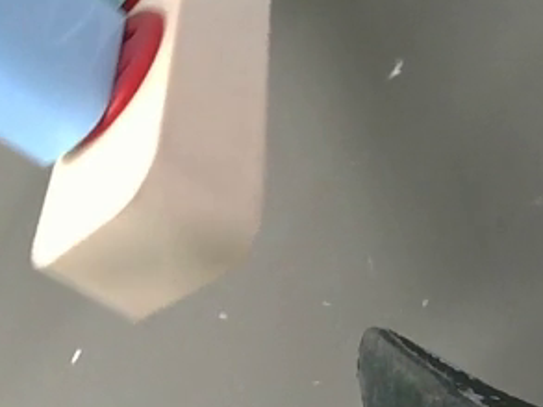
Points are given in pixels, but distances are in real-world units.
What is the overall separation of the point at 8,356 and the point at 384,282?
0.706 feet

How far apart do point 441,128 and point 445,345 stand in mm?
67

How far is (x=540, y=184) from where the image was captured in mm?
215

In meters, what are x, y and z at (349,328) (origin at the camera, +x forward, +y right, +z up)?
(0.240, 0.025, -0.041)

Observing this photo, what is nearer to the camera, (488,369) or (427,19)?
(488,369)

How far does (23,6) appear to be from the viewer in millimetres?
149

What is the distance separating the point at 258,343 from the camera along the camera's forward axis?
261mm

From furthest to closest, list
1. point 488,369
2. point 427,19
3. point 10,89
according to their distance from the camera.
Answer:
1. point 427,19
2. point 488,369
3. point 10,89

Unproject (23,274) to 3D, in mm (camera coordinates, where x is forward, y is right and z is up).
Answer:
(363, -129, -37)

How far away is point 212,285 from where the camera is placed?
11.06 inches

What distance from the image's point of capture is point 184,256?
0.14 meters

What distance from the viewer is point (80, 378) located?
317mm

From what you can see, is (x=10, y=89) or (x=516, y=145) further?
(x=516, y=145)

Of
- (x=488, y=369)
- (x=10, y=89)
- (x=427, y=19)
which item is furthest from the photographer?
(x=427, y=19)

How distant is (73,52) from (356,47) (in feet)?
0.43

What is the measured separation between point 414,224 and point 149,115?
116 millimetres

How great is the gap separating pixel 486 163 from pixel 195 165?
0.373ft

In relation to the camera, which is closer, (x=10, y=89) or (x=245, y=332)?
(x=10, y=89)

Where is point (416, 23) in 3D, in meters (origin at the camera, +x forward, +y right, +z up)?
(0.251, 0.046, 0.059)

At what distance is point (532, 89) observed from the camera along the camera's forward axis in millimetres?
222

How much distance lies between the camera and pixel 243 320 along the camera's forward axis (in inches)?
10.54

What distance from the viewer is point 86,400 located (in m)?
0.31

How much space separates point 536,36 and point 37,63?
147mm
